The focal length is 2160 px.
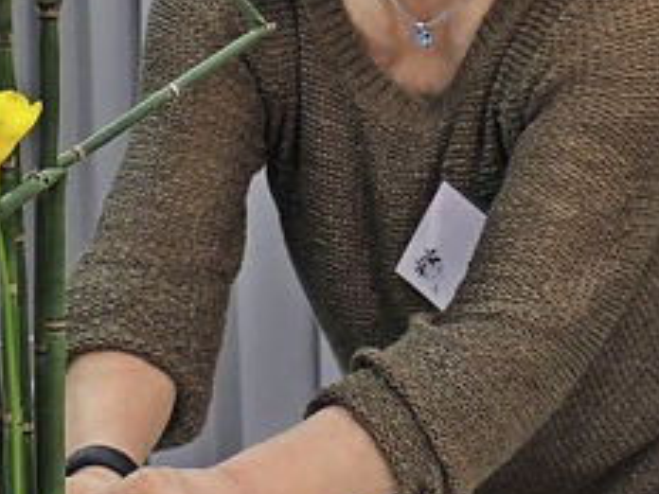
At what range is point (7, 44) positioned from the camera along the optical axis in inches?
44.1

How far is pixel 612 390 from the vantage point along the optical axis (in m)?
1.61

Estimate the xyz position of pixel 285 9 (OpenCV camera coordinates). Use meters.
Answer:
(-0.03, -0.18, 1.66)

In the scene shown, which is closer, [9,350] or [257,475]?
[9,350]

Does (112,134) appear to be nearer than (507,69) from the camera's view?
Yes

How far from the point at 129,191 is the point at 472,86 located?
267 millimetres

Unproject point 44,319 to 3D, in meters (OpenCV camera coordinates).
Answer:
(-0.15, 0.04, 1.16)

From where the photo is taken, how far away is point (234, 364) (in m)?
3.20

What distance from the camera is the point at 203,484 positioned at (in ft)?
4.36

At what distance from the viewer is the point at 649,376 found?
1.61 metres

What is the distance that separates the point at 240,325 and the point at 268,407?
0.42 feet

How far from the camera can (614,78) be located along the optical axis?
149 centimetres

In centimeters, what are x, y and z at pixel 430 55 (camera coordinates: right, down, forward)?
(8, -14, 162)

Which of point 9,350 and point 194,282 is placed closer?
point 9,350

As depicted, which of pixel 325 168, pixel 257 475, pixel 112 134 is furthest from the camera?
pixel 325 168

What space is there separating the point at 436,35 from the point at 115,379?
0.35m

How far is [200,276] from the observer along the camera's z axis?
5.25 ft

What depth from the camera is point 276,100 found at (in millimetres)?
1654

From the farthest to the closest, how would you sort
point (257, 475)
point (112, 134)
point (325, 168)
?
1. point (325, 168)
2. point (257, 475)
3. point (112, 134)

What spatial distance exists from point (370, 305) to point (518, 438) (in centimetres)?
28

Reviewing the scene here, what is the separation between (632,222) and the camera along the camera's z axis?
4.87ft

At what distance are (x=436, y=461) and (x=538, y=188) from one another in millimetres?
196

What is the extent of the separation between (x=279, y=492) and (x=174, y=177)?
0.33 meters
